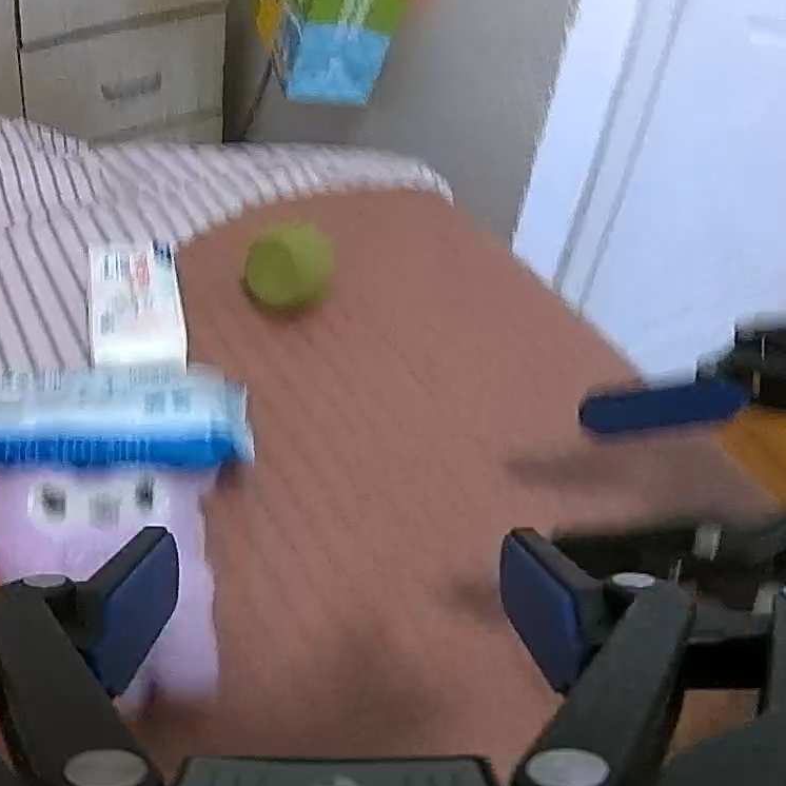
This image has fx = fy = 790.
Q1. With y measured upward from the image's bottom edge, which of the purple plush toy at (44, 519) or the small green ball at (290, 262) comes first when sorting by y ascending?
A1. the purple plush toy

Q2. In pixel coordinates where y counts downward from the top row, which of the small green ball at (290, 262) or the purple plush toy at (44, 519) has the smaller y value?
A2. the small green ball

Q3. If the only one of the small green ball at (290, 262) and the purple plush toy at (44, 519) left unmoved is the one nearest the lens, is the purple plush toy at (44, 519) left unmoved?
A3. yes

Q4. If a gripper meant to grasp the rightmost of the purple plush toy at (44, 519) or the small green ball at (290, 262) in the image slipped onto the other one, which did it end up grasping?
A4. the purple plush toy

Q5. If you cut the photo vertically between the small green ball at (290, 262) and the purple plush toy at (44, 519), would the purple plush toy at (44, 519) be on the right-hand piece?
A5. no

